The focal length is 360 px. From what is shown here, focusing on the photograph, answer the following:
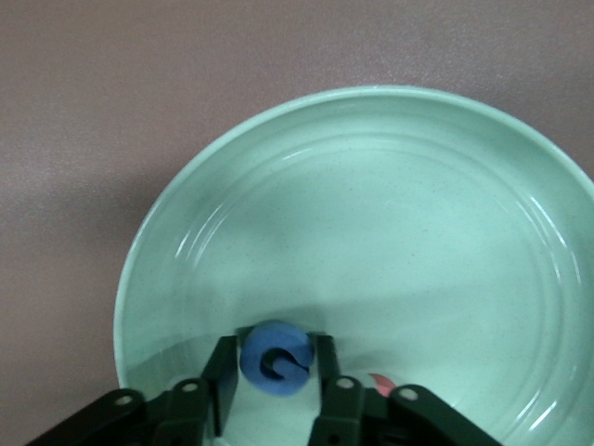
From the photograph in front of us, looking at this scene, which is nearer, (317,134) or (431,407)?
(431,407)

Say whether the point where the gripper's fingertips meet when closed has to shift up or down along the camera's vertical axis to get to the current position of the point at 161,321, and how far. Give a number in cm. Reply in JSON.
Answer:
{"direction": "up", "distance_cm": 1.9}

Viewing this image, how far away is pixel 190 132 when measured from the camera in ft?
0.486

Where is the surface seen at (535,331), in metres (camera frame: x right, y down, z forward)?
(0.102, 0.046, 0.153)

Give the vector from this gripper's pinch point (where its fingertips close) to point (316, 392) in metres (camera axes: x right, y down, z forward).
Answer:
(0.019, 0.018, 0.002)

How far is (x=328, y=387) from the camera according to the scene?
11.5 cm

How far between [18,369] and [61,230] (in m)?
0.074

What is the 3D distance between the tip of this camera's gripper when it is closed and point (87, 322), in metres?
0.089

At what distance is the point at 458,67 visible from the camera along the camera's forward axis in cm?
14.0

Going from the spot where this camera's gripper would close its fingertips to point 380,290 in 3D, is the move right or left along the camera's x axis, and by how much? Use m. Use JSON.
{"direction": "right", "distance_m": 0.046}

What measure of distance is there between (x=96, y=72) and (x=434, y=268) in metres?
0.161

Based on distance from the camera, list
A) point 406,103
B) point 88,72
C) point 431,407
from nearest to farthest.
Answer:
point 431,407, point 406,103, point 88,72

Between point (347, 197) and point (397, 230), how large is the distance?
25 millimetres

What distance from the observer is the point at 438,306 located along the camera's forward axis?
155mm

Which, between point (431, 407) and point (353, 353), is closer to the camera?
point (431, 407)

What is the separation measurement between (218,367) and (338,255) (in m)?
0.064

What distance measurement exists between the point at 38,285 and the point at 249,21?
0.486ft

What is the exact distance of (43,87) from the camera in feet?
0.478

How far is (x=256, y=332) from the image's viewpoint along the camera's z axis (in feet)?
0.504

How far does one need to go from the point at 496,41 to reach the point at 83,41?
0.534 ft

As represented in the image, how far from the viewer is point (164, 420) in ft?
0.307

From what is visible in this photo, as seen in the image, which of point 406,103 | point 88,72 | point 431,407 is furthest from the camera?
point 88,72

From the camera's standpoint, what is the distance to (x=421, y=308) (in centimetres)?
15.6

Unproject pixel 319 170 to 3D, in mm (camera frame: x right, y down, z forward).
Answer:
(8, -22, 144)

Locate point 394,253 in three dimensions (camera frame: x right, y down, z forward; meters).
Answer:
(0.040, 0.012, 0.151)

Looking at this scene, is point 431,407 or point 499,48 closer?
point 431,407

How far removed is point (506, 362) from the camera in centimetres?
15.8
